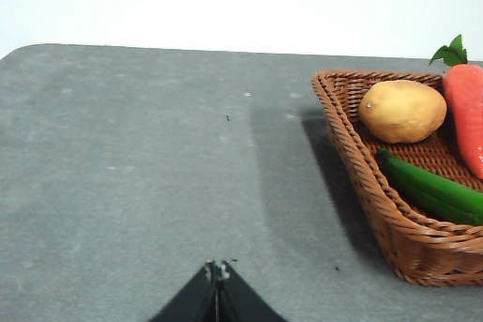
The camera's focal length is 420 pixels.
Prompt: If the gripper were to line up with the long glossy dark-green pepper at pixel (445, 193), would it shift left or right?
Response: Going by the photo, right.

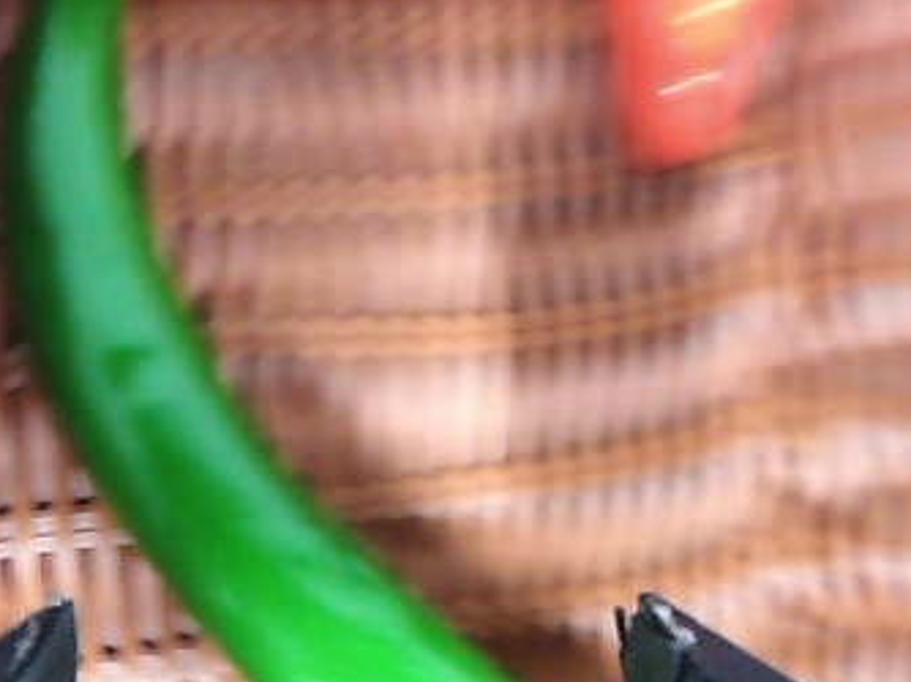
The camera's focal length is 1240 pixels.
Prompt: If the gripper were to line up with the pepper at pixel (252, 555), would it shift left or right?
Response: Going by the photo, left.

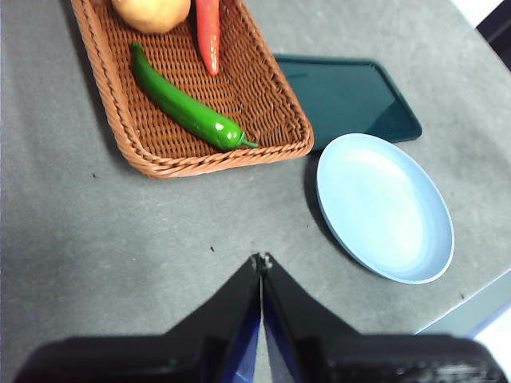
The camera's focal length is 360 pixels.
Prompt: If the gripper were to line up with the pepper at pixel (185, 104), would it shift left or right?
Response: Going by the photo, left.

